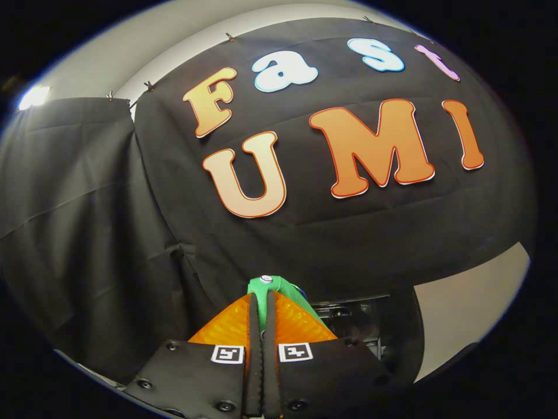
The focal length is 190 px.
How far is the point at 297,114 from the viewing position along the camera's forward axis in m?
0.58

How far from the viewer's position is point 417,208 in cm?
53.2

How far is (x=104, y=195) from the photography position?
523 mm

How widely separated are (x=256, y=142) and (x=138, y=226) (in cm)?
61.3

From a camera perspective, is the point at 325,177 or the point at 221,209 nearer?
the point at 325,177

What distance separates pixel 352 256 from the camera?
0.64 meters

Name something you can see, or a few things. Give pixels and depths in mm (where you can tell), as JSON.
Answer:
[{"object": "green garment", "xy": [275, 286]}, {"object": "booth wall", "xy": [76, 233]}, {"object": "black cloth wall", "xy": [106, 233], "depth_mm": 497}]

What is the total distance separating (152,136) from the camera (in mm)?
720

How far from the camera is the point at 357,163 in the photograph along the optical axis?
0.56m

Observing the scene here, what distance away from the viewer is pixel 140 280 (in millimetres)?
553

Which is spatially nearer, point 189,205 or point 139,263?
point 139,263

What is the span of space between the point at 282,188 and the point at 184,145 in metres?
0.51

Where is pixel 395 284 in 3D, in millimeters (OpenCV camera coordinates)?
(479, 336, 606)

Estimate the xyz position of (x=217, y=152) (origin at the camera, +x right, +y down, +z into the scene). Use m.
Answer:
(-0.239, -0.264, 0.701)

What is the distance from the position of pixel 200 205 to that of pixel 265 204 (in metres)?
0.30

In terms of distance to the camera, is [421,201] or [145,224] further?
[145,224]

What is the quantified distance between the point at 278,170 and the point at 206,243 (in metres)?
0.48

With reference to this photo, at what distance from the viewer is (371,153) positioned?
53.6 centimetres
